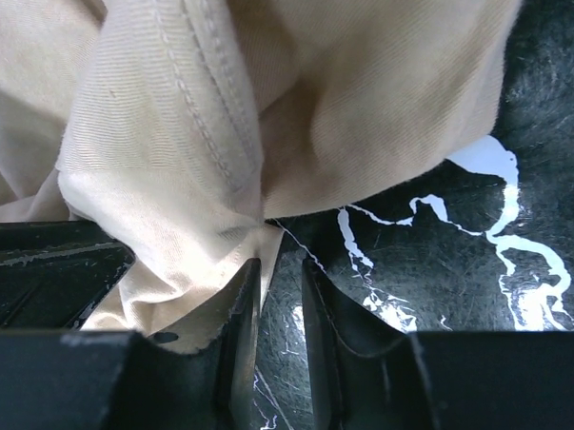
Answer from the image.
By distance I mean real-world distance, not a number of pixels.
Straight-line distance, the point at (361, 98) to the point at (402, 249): 5.7 cm.
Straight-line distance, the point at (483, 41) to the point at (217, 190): 7.4 cm.
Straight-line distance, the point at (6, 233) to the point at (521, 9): 18.1 cm.
